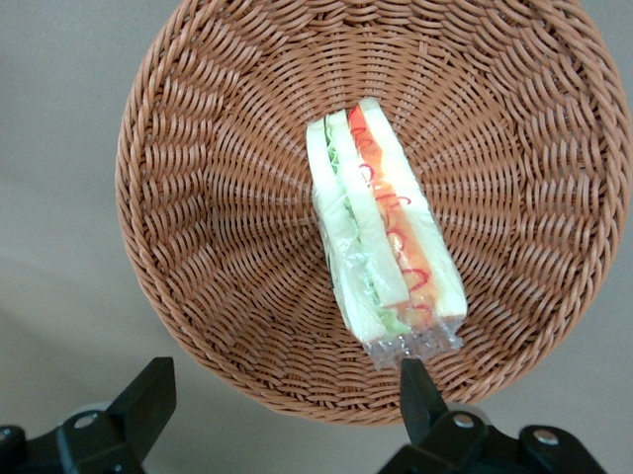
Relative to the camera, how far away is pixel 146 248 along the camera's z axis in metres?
0.24

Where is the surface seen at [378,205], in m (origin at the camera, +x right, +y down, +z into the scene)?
(0.028, -0.017, 0.183)

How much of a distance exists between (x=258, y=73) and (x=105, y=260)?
0.611 feet

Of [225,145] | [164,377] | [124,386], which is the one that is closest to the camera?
[164,377]

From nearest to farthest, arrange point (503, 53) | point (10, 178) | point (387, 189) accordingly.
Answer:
point (387, 189)
point (503, 53)
point (10, 178)

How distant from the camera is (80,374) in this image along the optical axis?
0.33 m

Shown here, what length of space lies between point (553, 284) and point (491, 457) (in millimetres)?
174

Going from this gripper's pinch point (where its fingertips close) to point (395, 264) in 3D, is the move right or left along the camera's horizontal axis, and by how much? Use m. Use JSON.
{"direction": "right", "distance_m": 0.046}

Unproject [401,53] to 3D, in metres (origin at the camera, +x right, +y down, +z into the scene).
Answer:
(0.052, -0.120, 0.242)

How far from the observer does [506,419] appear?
0.30 meters

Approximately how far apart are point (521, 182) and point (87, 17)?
1.038 feet

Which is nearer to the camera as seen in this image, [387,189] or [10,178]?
[387,189]

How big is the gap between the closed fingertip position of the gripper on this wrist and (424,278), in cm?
6.8

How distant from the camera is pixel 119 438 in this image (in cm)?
10.4

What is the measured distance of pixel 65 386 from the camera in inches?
12.99

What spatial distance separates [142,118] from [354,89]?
0.13 meters

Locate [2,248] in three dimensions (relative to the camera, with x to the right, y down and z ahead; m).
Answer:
(-0.254, 0.005, 0.306)

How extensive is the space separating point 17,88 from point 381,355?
1.031 feet

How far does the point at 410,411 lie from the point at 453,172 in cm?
17.0

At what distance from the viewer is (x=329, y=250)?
0.20 m

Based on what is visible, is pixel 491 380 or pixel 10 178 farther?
pixel 10 178

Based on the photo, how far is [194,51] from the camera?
219 mm

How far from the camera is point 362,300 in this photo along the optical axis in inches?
6.82

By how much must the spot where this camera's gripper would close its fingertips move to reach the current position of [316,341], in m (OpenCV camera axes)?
(0.011, 0.022, 0.125)

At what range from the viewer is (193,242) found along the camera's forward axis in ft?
0.88

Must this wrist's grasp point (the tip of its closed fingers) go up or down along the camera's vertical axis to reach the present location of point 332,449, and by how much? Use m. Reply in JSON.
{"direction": "down", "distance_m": 0.122}

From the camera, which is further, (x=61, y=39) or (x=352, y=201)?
(x=61, y=39)
